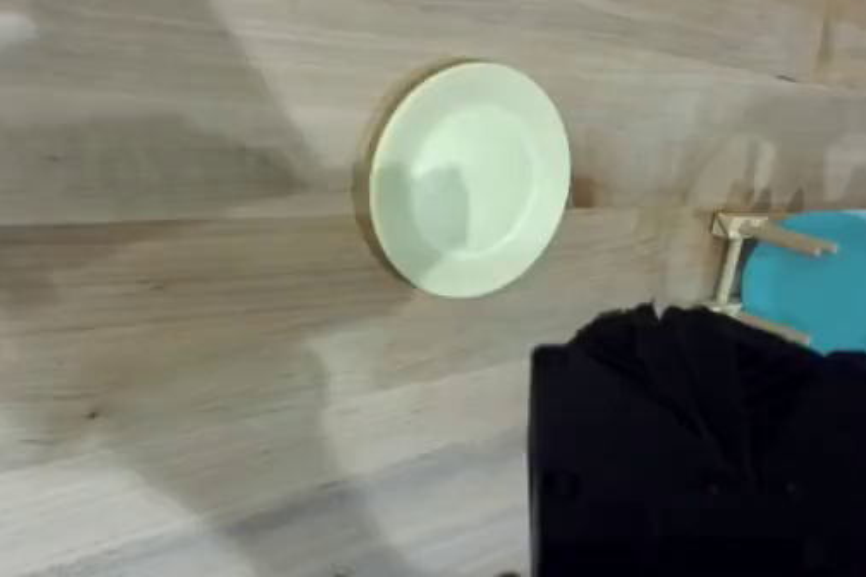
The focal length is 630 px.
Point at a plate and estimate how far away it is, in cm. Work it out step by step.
Location: (469, 177)
Opposite edges: (413, 286), (515, 69)
Size in pixels = √((515 - 413)² + (286 - 69)²) = 240 px
Real size ≈ 11.6 cm
Depth = focal length × real size / size in pixels = 630 × 11.6 / 240 = 30.4 cm
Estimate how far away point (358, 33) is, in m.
0.257
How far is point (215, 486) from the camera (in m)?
0.278
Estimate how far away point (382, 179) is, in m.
0.279
